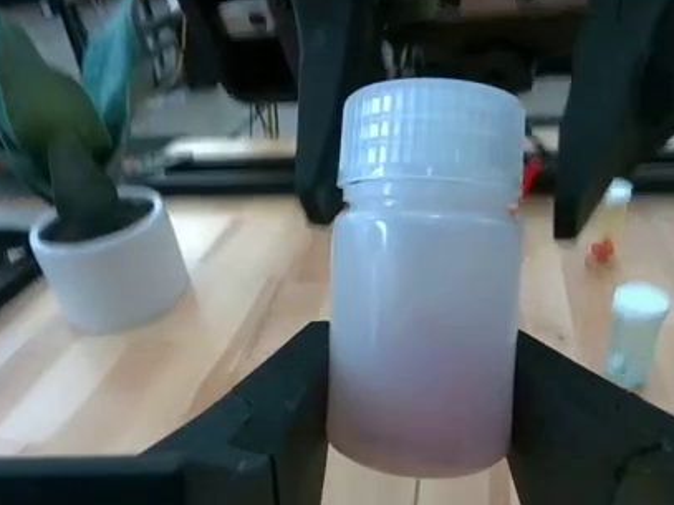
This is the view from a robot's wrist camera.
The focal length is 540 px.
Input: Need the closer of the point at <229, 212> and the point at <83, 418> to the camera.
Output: point at <83, 418>
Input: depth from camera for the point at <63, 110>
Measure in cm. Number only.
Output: 32.9
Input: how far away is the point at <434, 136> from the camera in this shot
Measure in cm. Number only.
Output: 7.9
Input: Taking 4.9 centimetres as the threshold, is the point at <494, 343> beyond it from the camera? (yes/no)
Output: Yes
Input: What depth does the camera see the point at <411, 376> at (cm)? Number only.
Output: 8.0
